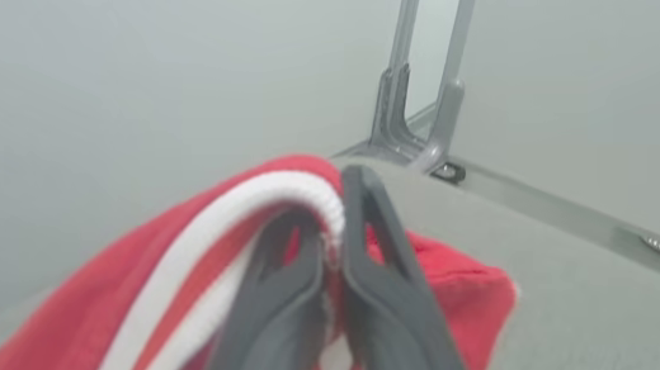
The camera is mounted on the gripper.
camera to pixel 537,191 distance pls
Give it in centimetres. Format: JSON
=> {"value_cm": 121.2}
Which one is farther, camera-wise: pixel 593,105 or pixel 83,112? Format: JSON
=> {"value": "pixel 593,105"}
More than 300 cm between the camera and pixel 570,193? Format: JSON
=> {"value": false}
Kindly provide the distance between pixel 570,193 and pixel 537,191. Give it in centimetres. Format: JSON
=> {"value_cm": 6.5}
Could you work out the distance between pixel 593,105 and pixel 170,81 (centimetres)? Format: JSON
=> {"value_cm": 72.7}
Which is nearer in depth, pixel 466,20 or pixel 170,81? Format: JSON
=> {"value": "pixel 170,81"}
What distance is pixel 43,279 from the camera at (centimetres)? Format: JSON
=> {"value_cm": 79.0}
